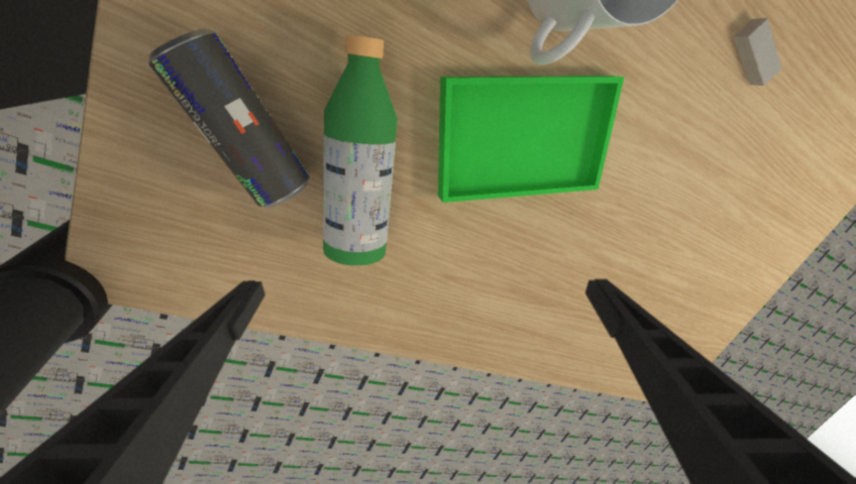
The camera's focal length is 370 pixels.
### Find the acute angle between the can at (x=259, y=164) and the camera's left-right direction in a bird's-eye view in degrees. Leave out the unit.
66

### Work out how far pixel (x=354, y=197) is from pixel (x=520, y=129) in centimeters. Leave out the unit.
19

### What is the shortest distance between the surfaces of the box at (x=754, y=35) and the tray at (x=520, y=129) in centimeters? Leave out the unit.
15

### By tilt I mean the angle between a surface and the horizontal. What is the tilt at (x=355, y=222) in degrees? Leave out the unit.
6

